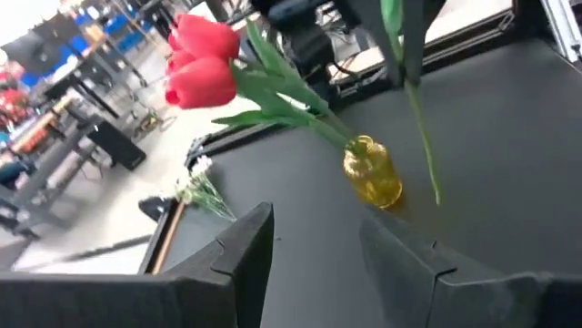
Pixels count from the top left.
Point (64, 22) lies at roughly 3.81 meters from the camera.
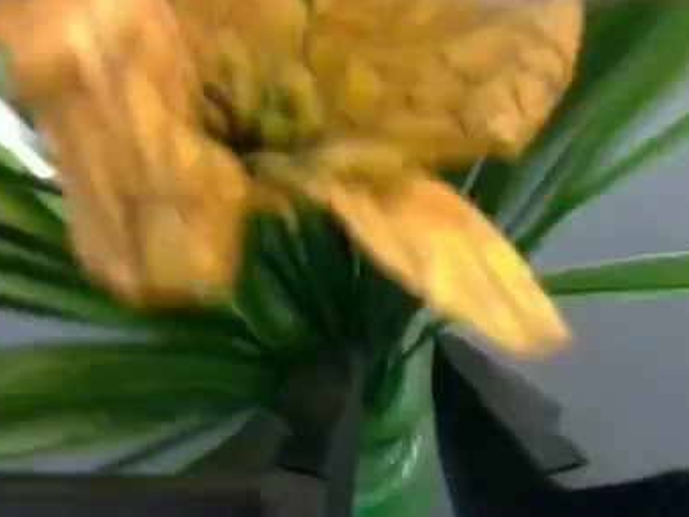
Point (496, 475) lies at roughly 0.07 meters from the camera.
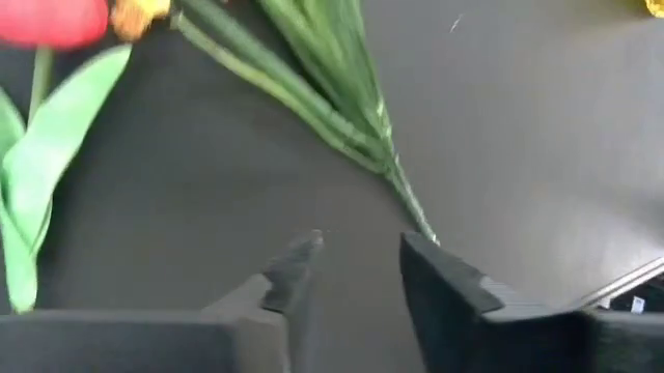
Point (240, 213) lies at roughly 0.17 meters from the camera.
